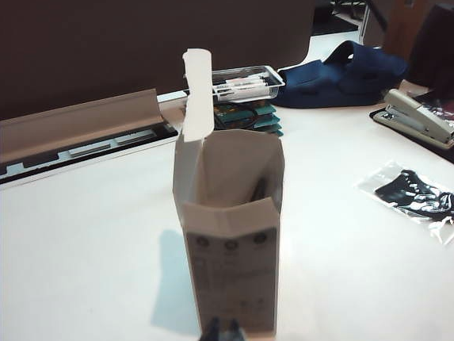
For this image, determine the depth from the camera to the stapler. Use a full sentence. The stapler has a depth from the camera of 71 cm.
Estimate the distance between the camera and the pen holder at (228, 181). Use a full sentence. Along the camera's viewing axis, the pen holder at (228, 181) is 40 cm out.
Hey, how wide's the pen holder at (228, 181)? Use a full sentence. The pen holder at (228, 181) is approximately 7 cm in width.
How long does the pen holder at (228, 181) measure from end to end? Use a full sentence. Tip to tip, the pen holder at (228, 181) measures about 19 cm.
